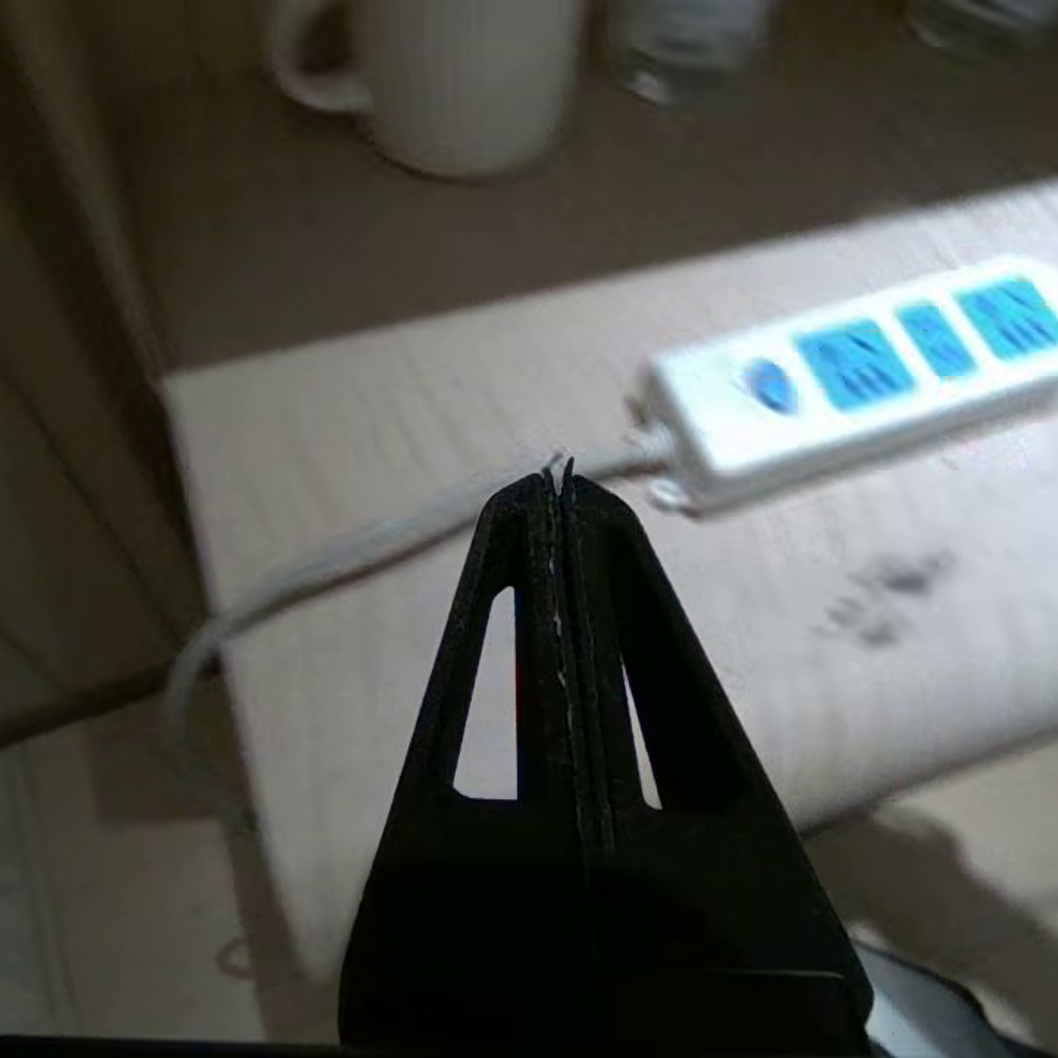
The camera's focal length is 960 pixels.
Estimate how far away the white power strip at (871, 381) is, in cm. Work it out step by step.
True size ≈ 5.7 cm
Edges: (846, 304), (894, 450)
Apparent size = √((894 - 846)² + (450 - 304)²) = 154 px
Depth = focal length × true size / apparent size = 960 × 5.7 / 154 = 35.5 cm
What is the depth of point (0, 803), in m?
0.94
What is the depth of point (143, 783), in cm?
95.8
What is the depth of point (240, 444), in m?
0.34
